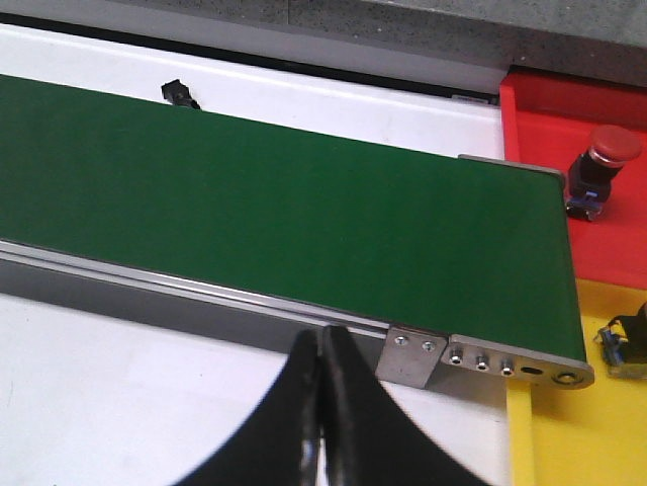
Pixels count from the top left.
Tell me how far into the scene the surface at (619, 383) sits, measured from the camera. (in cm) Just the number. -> 33.3
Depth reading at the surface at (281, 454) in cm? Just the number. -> 6.7
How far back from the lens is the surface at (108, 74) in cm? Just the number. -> 52.2
